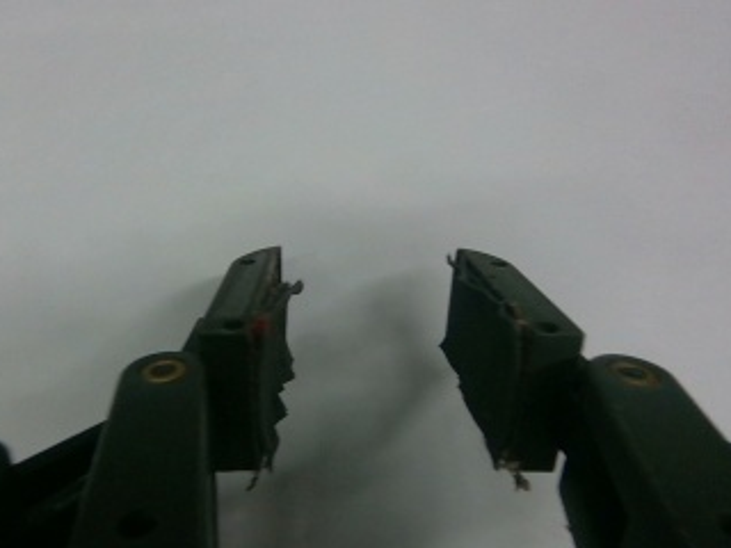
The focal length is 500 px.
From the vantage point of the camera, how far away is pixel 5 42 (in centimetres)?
14.2

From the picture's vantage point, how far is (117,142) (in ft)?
0.438

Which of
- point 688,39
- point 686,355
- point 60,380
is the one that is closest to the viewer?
point 60,380

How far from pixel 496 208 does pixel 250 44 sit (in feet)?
0.295

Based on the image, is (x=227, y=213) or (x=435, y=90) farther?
(x=435, y=90)

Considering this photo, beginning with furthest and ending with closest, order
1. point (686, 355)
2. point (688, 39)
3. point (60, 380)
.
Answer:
point (688, 39) > point (686, 355) > point (60, 380)

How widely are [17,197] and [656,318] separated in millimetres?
175

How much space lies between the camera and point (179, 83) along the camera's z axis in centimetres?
14.3

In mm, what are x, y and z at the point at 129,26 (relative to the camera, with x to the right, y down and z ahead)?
(-74, -78, 149)

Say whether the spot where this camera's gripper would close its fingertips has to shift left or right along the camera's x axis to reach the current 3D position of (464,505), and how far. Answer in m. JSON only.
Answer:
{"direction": "right", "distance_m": 0.024}

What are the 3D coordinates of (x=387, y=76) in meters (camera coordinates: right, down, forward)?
(0.006, -0.061, 0.153)

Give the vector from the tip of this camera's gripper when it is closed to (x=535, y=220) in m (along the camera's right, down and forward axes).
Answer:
(0.047, -0.017, 0.030)

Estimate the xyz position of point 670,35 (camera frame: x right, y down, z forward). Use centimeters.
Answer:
(10.1, -8.0, 17.4)

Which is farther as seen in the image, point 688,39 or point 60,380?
point 688,39

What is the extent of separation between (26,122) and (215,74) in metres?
0.056

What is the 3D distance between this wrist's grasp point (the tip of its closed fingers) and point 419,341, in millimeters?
30

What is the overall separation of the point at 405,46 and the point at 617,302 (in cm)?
9.9

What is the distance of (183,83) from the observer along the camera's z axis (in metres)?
0.143

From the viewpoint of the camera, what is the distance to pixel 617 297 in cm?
14.0

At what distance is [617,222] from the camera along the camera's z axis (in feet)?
0.482

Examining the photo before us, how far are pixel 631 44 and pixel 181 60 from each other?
0.145 m

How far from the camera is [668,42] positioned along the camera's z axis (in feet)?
0.565

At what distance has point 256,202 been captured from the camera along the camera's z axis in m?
0.133

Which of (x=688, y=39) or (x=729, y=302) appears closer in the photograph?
(x=729, y=302)

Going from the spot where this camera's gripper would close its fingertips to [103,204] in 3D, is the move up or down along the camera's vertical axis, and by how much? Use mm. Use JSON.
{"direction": "up", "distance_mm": 21}

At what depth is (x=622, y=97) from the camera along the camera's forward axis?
16.1 cm

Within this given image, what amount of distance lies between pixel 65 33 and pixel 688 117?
19.5 centimetres
